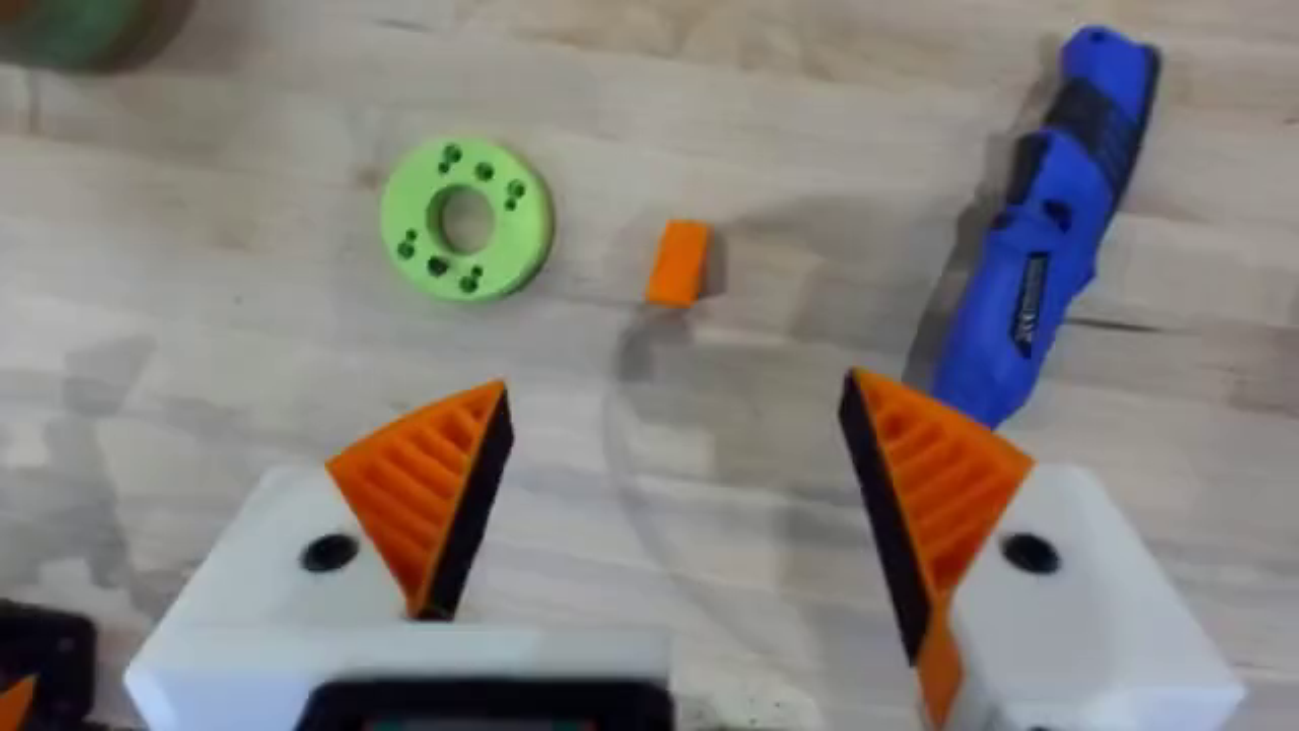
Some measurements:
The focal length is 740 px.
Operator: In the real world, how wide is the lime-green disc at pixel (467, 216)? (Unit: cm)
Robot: 9.1 centimeters.
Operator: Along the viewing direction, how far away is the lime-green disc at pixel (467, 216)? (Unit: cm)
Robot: 41.0 centimeters.
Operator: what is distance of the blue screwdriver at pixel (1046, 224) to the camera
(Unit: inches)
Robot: 13.7 inches.
